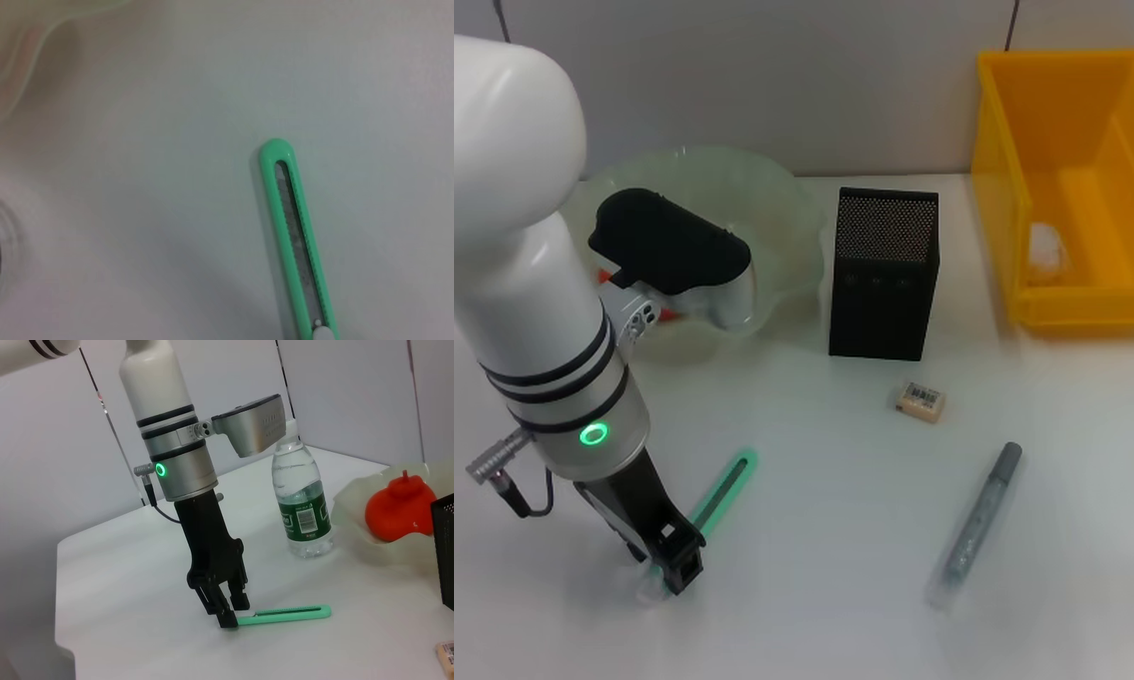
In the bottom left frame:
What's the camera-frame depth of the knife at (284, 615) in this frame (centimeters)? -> 46.0cm.
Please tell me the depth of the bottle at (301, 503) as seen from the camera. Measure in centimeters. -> 52.6cm.
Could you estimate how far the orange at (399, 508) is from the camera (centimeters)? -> 52.3cm.
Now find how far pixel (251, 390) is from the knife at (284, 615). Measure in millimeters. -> 648mm.
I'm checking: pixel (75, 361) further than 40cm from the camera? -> Yep.
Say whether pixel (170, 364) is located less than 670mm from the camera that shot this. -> Yep.
